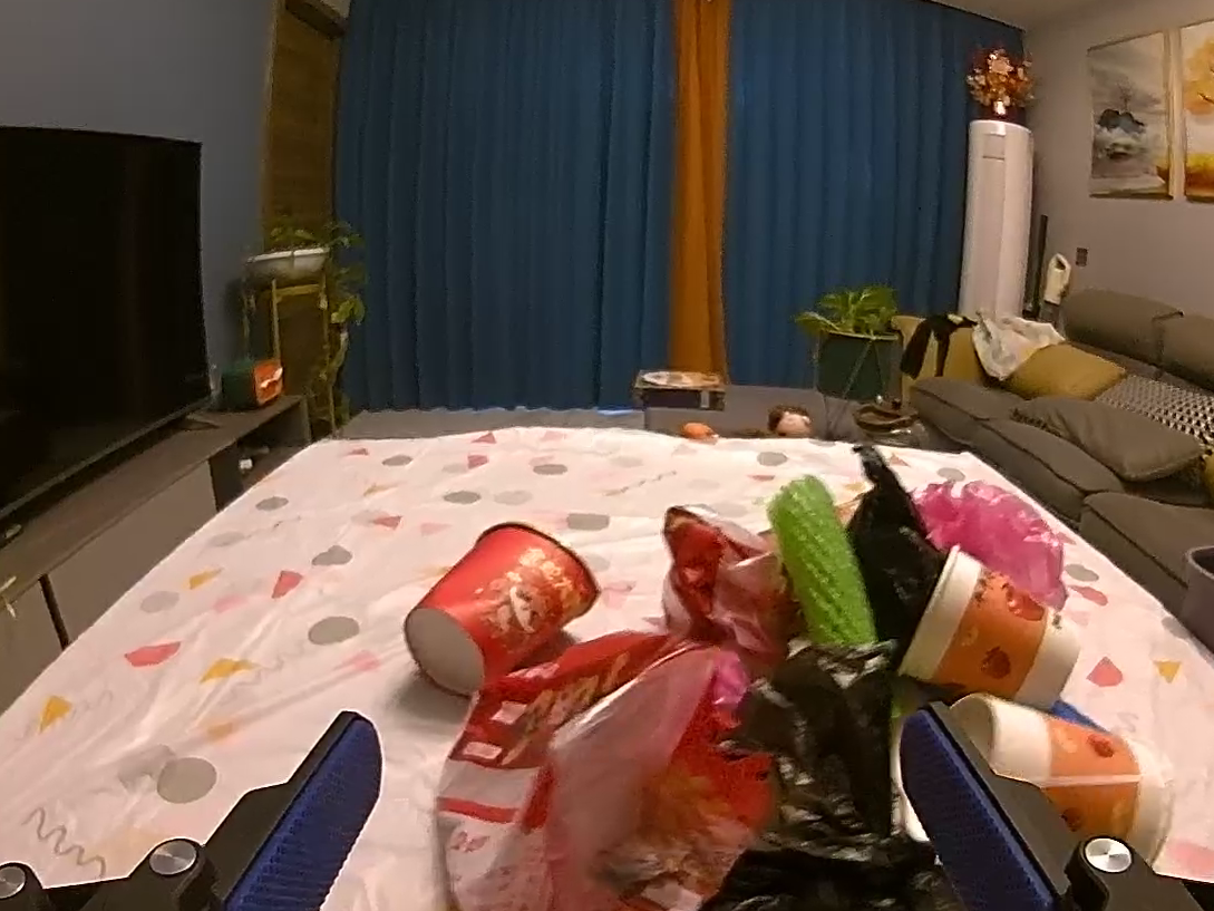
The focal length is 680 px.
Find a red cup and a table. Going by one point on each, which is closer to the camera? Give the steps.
Red cup: pixel (499, 622), depth: about 31.0 cm
Table: pixel (126, 717), depth: about 27.0 cm
Compare the depths: 27.0 < 31.0
Answer: table
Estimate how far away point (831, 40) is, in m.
2.676
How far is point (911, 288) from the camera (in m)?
3.178
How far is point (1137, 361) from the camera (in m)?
2.068
